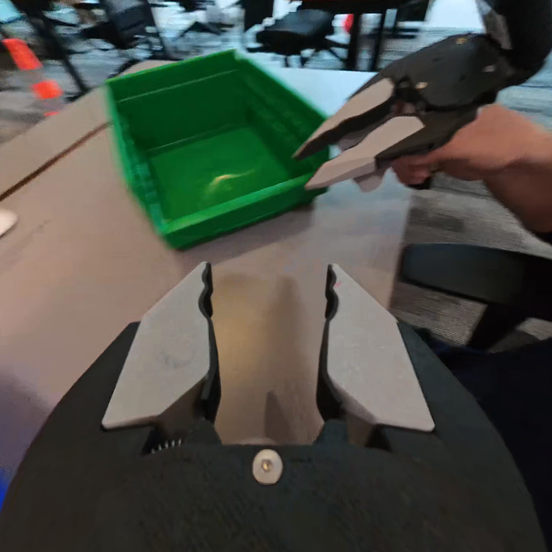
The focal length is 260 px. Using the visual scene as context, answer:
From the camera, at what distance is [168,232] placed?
10.28 inches

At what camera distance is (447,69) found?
8.25 inches

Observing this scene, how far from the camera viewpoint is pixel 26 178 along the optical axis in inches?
17.08

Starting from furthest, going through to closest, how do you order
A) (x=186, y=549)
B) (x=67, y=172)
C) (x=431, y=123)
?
(x=67, y=172) > (x=431, y=123) > (x=186, y=549)

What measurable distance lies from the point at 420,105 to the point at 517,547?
0.262 m

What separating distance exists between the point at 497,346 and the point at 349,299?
0.813 m

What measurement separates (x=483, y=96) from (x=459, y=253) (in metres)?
0.224

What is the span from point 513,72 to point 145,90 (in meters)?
0.439

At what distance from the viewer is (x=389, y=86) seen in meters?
0.235

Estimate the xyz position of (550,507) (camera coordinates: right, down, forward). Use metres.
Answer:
(0.171, 0.144, 0.157)

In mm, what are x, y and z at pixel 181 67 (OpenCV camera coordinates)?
(-141, -307, 394)

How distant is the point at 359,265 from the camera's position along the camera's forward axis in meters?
0.287

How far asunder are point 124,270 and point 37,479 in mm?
291

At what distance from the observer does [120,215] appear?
1.190 ft

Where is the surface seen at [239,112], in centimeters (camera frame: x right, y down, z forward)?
(-6.6, -28.6, 46.6)

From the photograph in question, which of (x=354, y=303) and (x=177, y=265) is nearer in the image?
(x=354, y=303)

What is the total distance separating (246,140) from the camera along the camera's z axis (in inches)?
17.72

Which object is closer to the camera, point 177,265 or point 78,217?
point 177,265

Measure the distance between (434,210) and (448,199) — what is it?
12.8cm

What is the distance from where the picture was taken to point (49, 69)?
3215mm

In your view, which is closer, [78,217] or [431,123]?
[431,123]

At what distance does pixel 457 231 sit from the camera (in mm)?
1321

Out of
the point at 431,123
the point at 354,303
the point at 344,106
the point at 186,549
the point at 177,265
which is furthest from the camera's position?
the point at 177,265
